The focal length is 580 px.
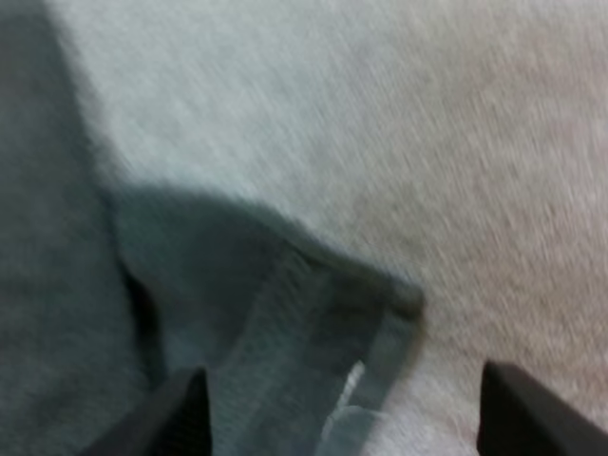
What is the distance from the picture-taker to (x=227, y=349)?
0.252 metres

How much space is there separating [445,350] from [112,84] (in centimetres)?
17.9

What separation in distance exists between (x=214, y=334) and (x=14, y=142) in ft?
0.386

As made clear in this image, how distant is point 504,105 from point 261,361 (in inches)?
5.65

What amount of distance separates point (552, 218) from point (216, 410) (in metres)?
0.160

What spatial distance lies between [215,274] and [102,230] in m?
0.055

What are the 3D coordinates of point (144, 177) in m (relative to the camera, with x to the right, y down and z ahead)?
(-0.071, -0.026, 0.248)

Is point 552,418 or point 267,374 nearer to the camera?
point 552,418

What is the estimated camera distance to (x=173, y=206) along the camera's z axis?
24.6 centimetres

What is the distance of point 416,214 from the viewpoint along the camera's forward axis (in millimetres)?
237

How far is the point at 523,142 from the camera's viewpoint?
0.760 feet

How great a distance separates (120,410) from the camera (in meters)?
0.249

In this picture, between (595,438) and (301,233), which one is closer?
(595,438)

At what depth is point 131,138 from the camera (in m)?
0.249

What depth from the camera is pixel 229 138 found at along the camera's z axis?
0.801 feet

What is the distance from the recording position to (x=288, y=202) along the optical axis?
9.53 inches

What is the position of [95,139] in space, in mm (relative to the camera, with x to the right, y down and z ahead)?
(-93, -42, 251)

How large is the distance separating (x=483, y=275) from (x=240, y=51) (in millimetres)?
136

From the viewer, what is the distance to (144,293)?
0.840 ft

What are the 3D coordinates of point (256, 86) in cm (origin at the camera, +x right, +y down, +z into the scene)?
(-2.2, -6.3, 24.2)
